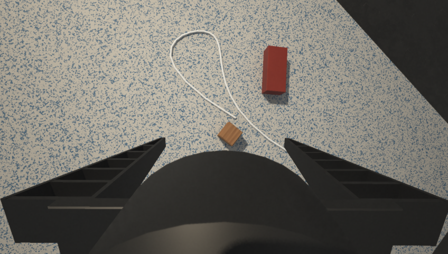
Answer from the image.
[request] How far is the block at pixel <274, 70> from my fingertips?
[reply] 18.2 cm away.
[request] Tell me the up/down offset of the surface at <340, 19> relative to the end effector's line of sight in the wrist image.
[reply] Offset is 14.5 cm up.
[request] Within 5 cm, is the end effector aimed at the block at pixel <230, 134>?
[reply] yes
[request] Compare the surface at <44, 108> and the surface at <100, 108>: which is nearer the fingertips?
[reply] I'd say the surface at <100, 108>.
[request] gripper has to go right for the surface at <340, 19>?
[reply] yes
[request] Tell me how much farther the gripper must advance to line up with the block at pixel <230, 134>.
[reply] The block at pixel <230, 134> is 11.4 cm ahead.
